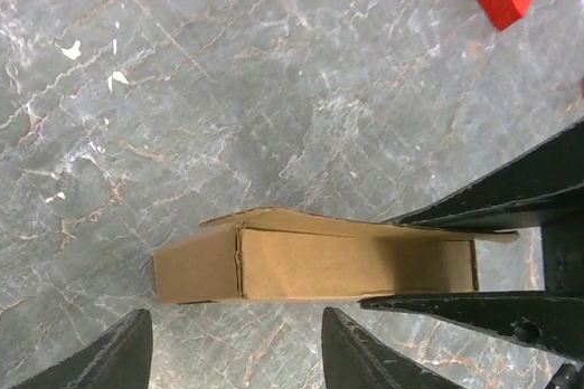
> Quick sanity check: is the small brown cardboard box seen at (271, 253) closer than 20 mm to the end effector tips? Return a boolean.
False
